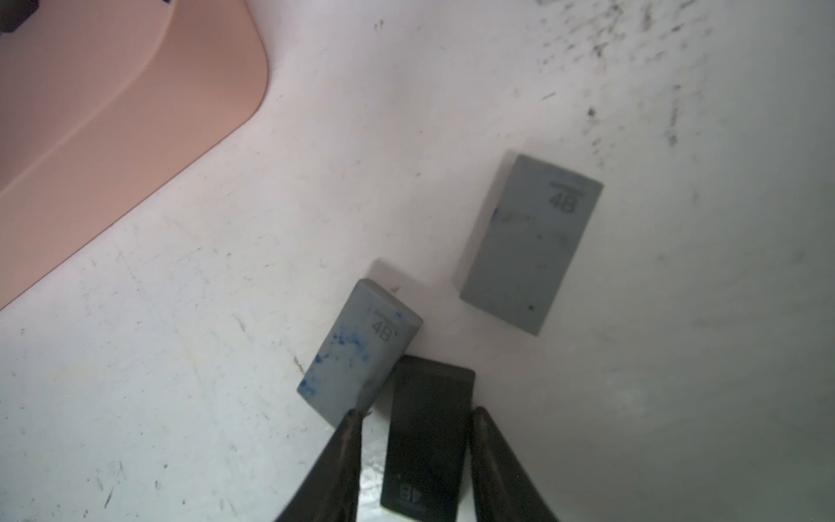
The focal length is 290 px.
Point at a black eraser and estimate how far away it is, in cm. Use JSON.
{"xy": [433, 386], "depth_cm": 9.0}
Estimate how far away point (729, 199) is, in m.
0.082
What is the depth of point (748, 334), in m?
0.081
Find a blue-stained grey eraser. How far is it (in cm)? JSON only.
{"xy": [369, 338], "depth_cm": 9.6}
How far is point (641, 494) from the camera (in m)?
0.086
